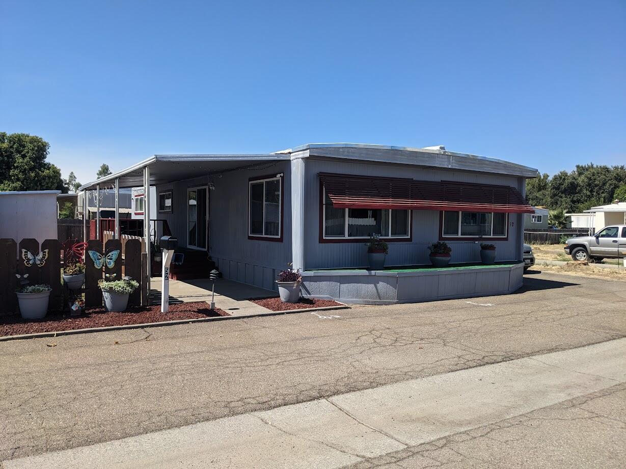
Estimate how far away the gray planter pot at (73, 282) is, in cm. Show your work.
Endpoints: (63, 280), (84, 280)
Real size ≈ 36.7 cm
Size in the image = 84 - 63 = 21 px
Focal length ≈ 480 px
Depth = focal length × real size / size in the image = 480 × 36.7 / 21 = 838.9 cm
